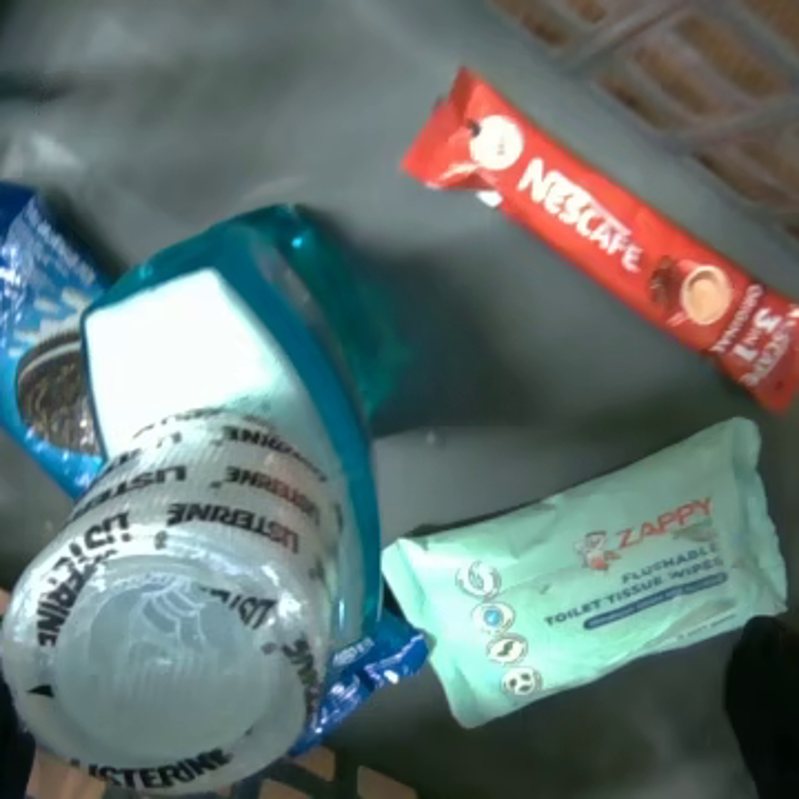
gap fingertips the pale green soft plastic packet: 165 mm
